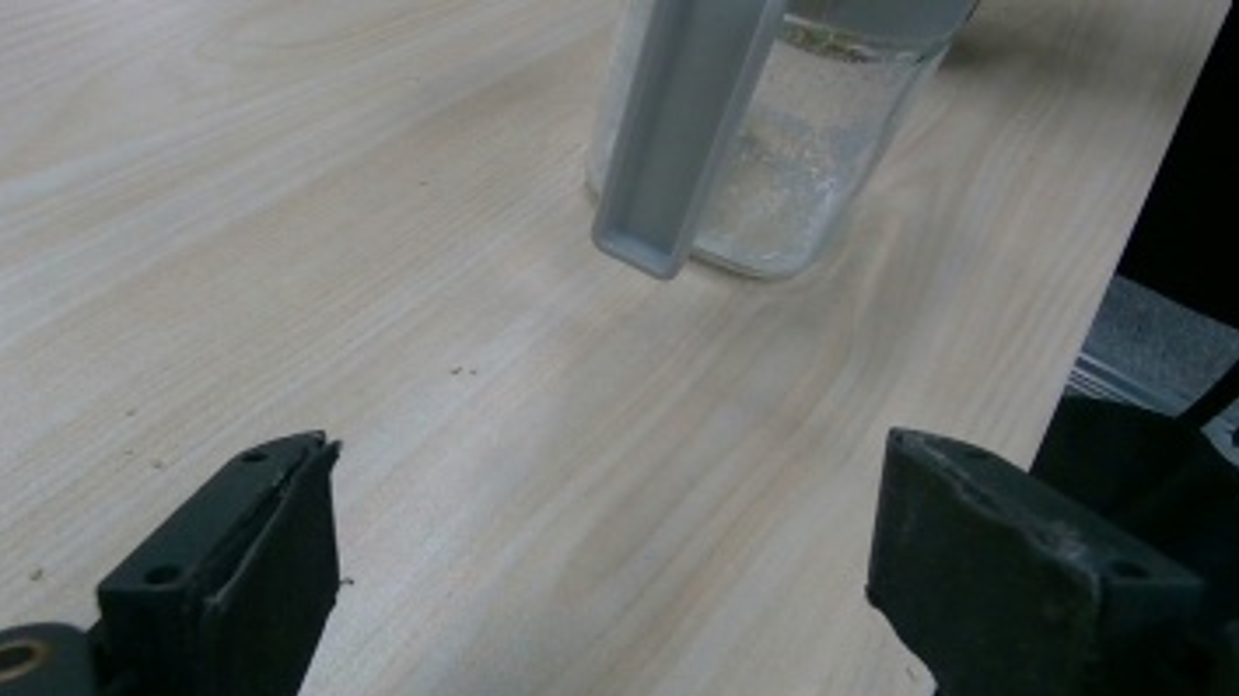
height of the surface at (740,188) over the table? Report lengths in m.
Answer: Roughly 0.026 m.
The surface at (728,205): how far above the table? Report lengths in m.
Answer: Roughly 0.021 m.
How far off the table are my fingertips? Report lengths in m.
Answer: Roughly 0.042 m.
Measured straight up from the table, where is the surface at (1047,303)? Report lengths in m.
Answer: Roughly 0.000 m.
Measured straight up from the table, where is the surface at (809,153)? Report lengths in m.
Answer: Roughly 0.040 m.
